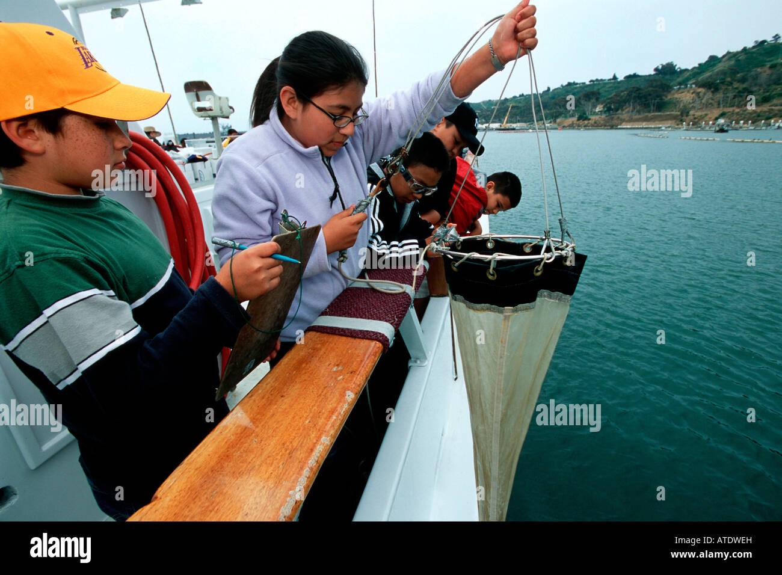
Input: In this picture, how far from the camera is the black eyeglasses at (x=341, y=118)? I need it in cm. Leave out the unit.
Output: 99.6
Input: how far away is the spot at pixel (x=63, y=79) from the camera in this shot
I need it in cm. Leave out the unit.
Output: 64.0
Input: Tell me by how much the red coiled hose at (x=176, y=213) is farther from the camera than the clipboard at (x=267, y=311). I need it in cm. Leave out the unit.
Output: 66.8
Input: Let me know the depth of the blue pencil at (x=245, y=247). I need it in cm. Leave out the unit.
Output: 81.6
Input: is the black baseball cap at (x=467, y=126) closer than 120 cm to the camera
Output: no
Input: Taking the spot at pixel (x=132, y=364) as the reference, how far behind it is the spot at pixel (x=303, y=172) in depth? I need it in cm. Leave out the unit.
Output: 37.1
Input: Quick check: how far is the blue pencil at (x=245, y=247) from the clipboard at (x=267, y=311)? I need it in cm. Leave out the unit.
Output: 12.5
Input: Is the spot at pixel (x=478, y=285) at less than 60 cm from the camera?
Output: no
